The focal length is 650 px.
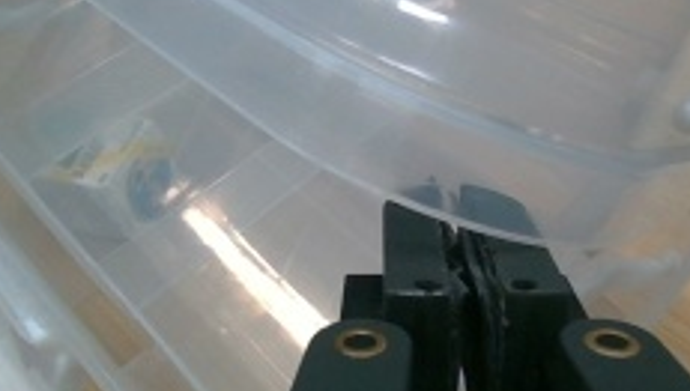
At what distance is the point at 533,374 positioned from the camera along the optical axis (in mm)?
80

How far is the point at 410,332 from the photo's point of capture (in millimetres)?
80

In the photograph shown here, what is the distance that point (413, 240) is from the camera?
9.4cm

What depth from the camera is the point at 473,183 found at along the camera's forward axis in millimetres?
105

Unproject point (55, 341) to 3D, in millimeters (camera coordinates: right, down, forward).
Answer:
(-91, 46, 212)

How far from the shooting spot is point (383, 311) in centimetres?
8.4

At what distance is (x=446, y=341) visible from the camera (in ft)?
0.263

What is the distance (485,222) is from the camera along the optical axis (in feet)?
0.322

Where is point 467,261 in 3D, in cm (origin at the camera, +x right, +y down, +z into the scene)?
(1.8, 0.9, 9.3)

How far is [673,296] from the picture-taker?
279 mm

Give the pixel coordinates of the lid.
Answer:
(389,19)
